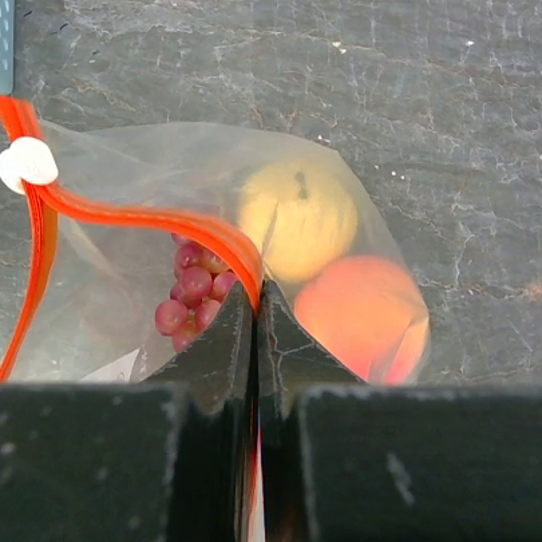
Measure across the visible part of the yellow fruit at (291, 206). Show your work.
True size ≈ 8.3 cm
Endpoints: (265, 166), (329, 263)
Size in the image = √((329 − 265)² + (263 − 166)²) = 116 px
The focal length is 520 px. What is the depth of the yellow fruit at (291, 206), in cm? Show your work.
Distance from the camera = focal length × true size ÷ size in the image = 520 × 8.3 ÷ 116 = 37.2 cm
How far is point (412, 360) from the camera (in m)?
0.361
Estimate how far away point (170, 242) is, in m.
0.348
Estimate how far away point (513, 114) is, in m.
0.410
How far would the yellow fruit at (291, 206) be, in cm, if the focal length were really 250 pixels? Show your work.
Distance from the camera = focal length × true size ÷ size in the image = 250 × 8.3 ÷ 116 = 17.9 cm
